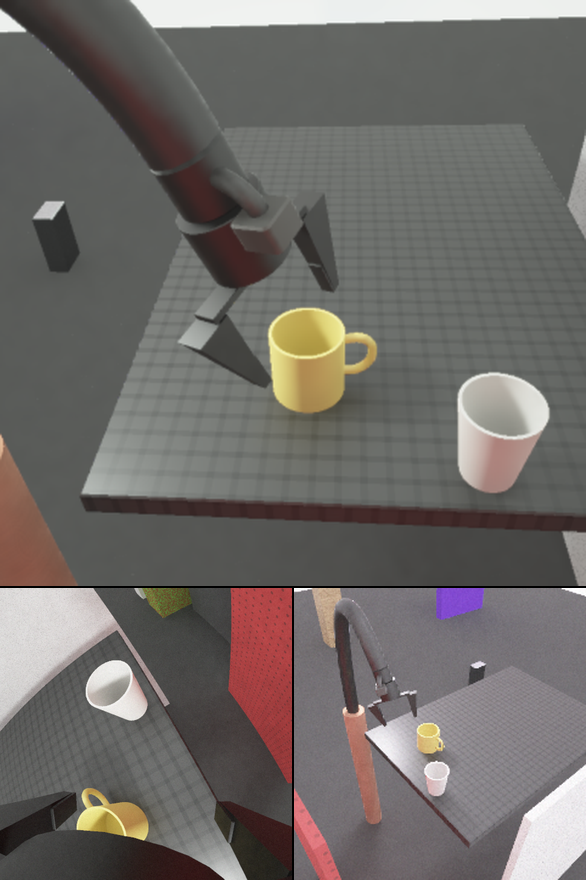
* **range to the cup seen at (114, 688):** 13.2 inches
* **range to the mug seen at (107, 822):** 12.6 inches
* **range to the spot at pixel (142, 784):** 12.5 inches
